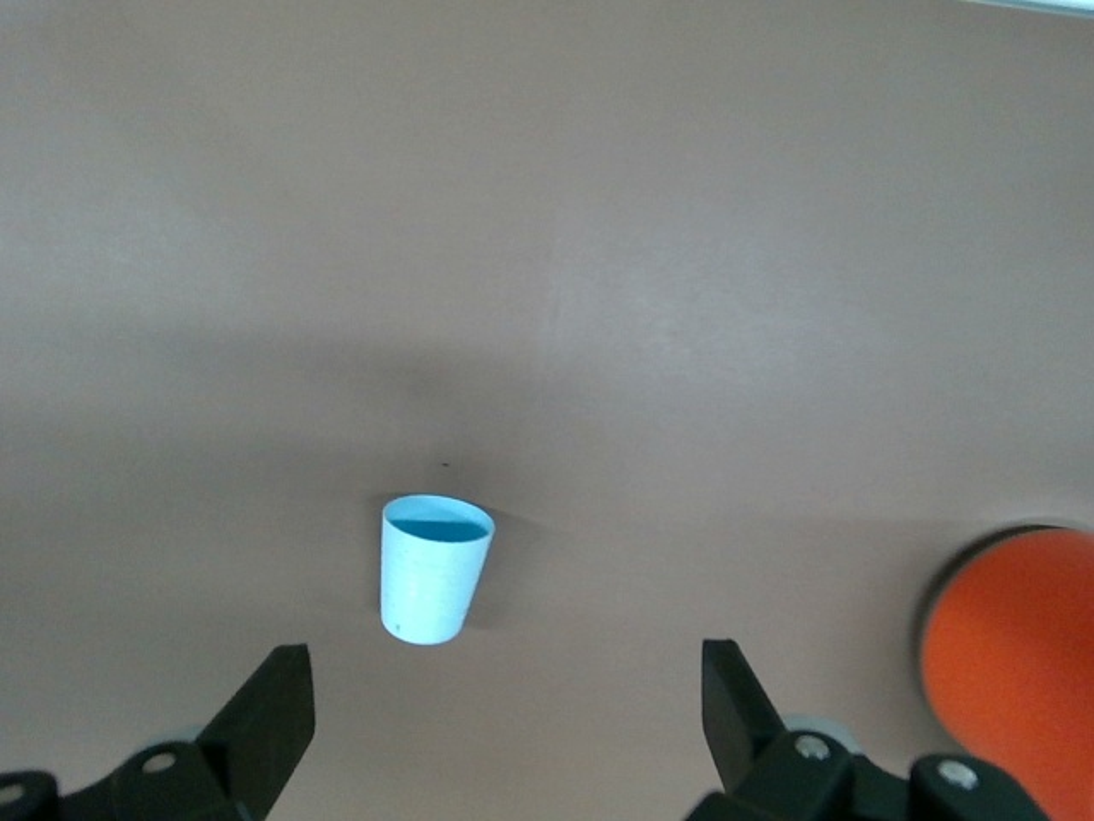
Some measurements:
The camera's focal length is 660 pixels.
<question>What would the coordinates of the cup be in the camera's reference frame (x right, y down, z forward), in centimetres?</question>
<answer>[-7.6, 10.0, 42.1]</answer>
<question>Report the vector from the camera to the canister as three numbers in centimetres, with axes x right, y down, z forward.</question>
<answer>[28.2, 14.2, 39.3]</answer>
